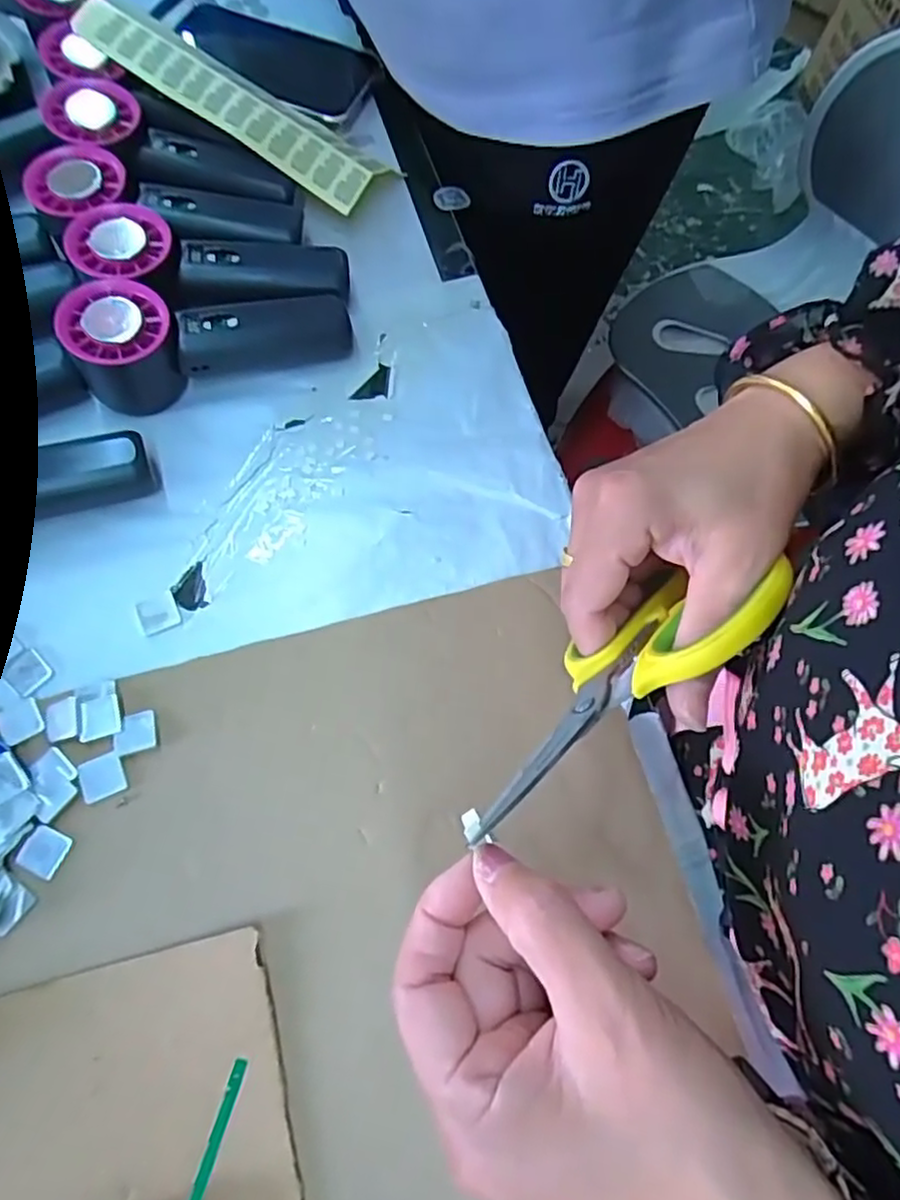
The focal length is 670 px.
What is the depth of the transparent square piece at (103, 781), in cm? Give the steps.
Endpoints: (79, 786), (124, 769)
Physical span ≈ 2.3 cm
Span in the image = √((124 - 79)² + (786 - 769)²) = 48 px
Distance from the camera = focal length × physical span / span in the image = 670 × 2.3 / 48 = 32.1 cm
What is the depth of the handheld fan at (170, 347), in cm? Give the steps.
Endpoints: (53, 340), (353, 340)
Physical span ≈ 17.6 cm
Span in the image = 353 - 53 = 300 px
Distance from the camera = focal length × physical span / span in the image = 670 × 17.6 / 300 = 39.3 cm
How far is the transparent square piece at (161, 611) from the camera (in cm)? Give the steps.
Endpoints: (138, 622), (178, 607)
Physical span ≈ 2.3 cm
Span in the image = √((178 - 138)² + (622 - 607)²) = 43 px
Distance from the camera = focal length × physical span / span in the image = 670 × 2.3 / 43 = 35.8 cm
